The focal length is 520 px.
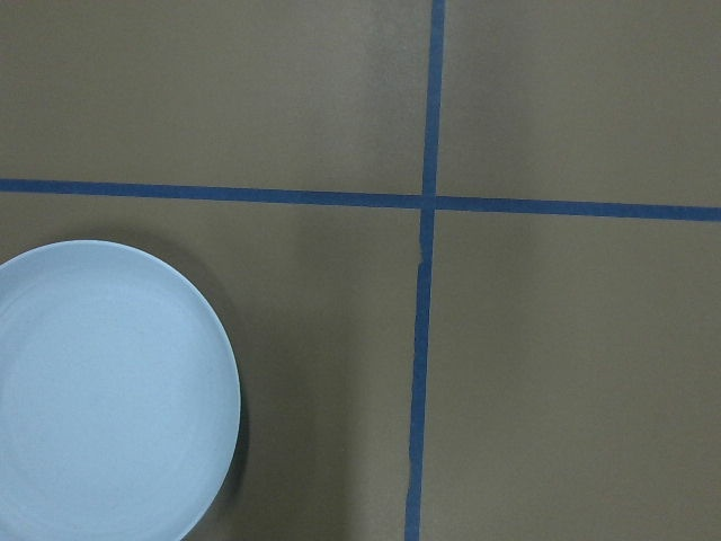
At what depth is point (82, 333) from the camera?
0.385 meters

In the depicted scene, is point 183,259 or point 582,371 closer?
point 582,371

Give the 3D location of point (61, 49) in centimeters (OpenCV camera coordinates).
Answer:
(-24.0, -17.6, 41.5)

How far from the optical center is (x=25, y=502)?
1.218ft

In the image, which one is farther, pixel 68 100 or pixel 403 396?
pixel 68 100

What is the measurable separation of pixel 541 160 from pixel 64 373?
1.259ft

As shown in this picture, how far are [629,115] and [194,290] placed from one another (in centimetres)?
33.7

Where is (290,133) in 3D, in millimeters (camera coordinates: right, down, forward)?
(-55, -103, 396)

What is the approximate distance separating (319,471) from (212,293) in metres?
0.151

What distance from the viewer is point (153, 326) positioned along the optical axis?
382mm

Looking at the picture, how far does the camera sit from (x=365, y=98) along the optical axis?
395 mm

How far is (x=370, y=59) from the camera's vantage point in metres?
0.398

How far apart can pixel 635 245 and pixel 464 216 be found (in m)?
0.122

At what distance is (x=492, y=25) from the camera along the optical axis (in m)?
0.395

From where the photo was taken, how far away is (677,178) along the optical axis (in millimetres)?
374

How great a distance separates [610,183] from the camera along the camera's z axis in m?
0.377

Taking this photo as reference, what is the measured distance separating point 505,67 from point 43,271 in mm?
372

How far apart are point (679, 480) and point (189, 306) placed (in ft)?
1.179

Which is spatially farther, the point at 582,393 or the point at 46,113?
the point at 46,113

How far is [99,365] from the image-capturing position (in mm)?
383

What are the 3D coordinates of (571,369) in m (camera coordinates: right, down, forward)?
(0.147, 0.070, 0.365)
